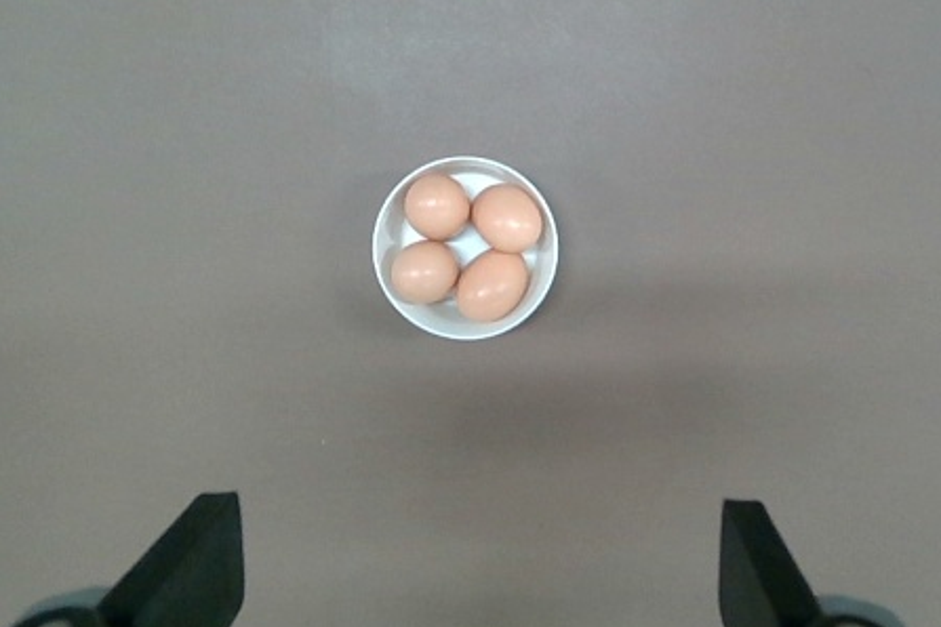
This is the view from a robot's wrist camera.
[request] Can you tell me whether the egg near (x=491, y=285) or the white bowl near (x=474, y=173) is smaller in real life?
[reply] the egg
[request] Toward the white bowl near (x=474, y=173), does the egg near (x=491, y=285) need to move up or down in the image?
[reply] up
